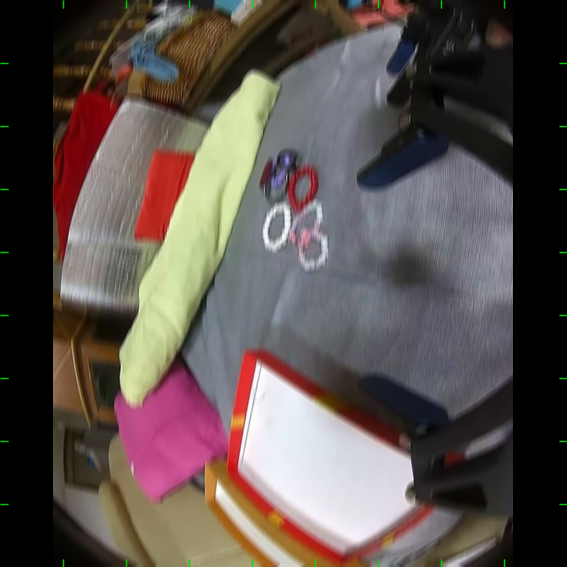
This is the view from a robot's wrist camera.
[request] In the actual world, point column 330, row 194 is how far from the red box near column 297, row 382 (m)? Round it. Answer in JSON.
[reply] {"result_m": 0.21}
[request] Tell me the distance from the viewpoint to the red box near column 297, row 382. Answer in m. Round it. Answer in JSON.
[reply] {"result_m": 0.19}
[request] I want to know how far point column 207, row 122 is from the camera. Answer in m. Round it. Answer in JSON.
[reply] {"result_m": 0.81}
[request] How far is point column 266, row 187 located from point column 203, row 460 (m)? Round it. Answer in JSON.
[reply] {"result_m": 0.52}
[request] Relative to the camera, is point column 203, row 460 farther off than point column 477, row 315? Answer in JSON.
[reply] {"result": true}
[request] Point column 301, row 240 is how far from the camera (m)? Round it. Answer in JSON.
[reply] {"result_m": 0.26}
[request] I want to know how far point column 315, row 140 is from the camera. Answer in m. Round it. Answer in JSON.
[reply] {"result_m": 0.27}
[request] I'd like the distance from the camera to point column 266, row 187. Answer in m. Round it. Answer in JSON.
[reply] {"result_m": 0.33}
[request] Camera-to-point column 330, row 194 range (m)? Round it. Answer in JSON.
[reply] {"result_m": 0.24}
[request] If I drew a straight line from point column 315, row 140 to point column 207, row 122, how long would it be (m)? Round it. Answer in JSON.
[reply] {"result_m": 0.94}
